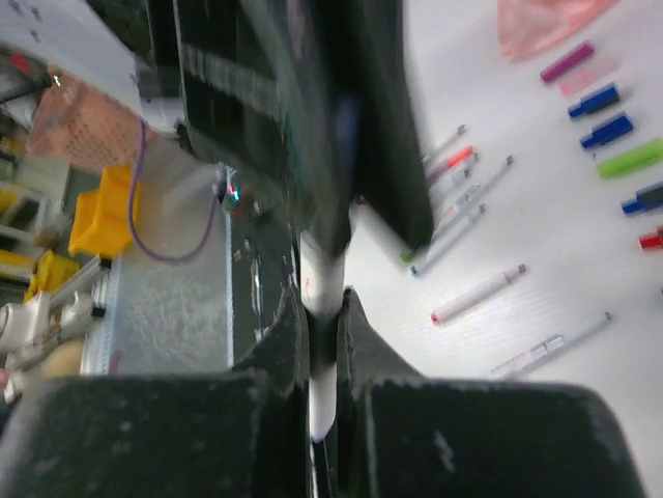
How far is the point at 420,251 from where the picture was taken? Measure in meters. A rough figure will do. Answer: Roughly 0.08 metres from the viewpoint.
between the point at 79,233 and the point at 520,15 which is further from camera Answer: The point at 79,233 is deeper.
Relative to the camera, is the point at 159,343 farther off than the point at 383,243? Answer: Yes
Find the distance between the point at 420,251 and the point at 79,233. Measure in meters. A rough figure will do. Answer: Around 0.90 metres, point to point.
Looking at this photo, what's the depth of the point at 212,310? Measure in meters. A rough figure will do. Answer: 0.57 metres.
